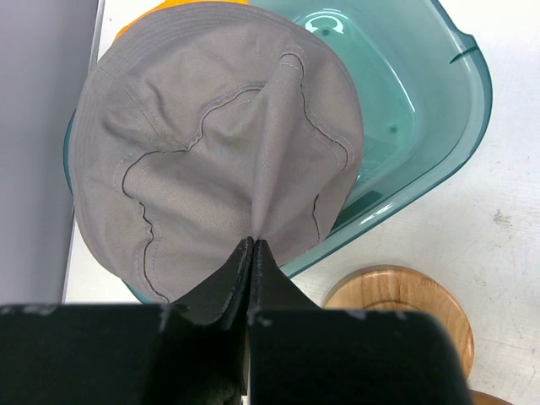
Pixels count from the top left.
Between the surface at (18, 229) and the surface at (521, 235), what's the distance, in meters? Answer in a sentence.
The straight-line distance between the surface at (18, 229) and the surface at (521, 235) is 0.561 metres.
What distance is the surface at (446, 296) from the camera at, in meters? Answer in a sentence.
The estimated depth of the surface at (446, 296) from the camera is 0.323 metres.
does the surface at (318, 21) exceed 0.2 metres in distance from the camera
yes
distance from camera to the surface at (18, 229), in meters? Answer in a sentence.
From the lens, the surface at (18, 229) is about 0.399 metres away.
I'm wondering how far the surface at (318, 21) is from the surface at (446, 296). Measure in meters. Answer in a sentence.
Measured point to point, the surface at (446, 296) and the surface at (318, 21) are 0.313 metres apart.
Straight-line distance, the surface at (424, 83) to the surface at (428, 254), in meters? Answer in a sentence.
The Euclidean distance from the surface at (424, 83) to the surface at (428, 254) measures 0.171 metres.
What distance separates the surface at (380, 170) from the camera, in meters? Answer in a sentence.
From the viewpoint of this photo, the surface at (380, 170) is 0.350 metres away.
